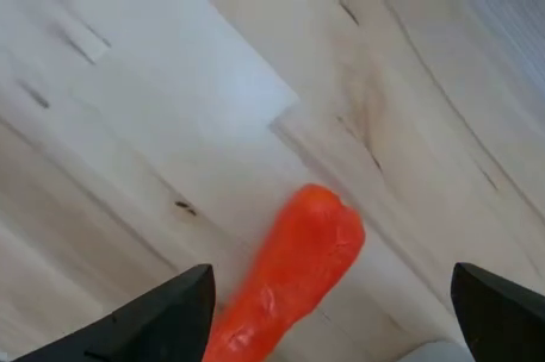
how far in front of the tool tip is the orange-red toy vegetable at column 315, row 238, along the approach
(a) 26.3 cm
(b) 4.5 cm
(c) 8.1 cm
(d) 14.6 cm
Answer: b
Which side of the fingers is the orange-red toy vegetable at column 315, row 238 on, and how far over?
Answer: left by 0.3 cm
